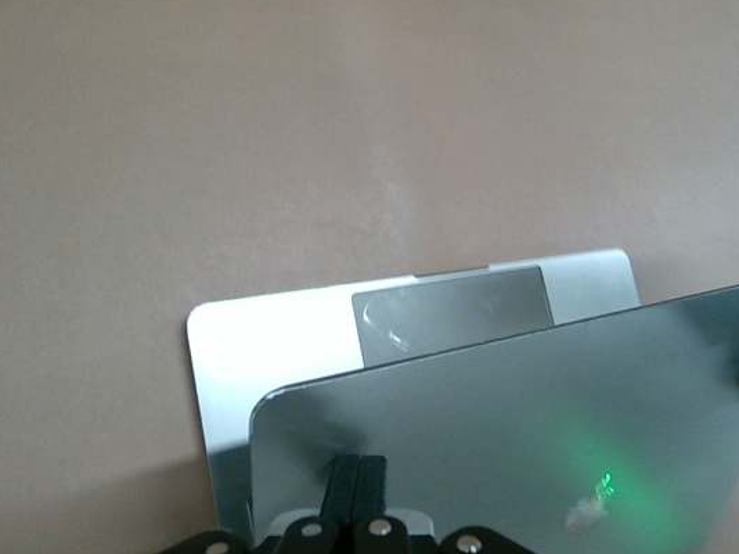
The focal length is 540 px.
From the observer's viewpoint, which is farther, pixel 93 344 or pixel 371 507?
pixel 93 344

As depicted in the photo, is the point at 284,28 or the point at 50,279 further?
the point at 284,28

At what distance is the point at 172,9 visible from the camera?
0.944ft

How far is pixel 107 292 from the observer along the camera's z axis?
9.70 inches

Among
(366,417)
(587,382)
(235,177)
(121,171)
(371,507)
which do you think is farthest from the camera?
(235,177)

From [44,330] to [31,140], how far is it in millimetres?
86

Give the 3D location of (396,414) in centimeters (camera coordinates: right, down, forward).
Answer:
(0.9, 4.3, 16.8)

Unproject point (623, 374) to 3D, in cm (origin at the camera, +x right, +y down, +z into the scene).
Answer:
(10.5, 4.0, 21.5)

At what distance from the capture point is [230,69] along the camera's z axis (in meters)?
0.293

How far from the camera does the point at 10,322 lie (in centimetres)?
22.9

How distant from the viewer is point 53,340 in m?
0.234

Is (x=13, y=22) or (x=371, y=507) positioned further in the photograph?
(x=13, y=22)

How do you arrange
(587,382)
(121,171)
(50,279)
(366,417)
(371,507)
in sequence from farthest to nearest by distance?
(121,171)
(50,279)
(587,382)
(366,417)
(371,507)

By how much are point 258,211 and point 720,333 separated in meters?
0.233

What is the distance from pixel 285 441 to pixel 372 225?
6.85 inches

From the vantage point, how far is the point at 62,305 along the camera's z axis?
0.238 meters

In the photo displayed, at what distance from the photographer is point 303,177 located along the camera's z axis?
29.7cm

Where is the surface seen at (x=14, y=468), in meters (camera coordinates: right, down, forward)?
(-0.142, 0.077, 0.219)

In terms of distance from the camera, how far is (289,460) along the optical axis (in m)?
0.156

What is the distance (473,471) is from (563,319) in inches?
7.11

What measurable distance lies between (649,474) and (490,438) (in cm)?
13.1

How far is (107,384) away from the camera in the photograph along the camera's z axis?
0.783 feet

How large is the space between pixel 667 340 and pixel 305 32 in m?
0.256
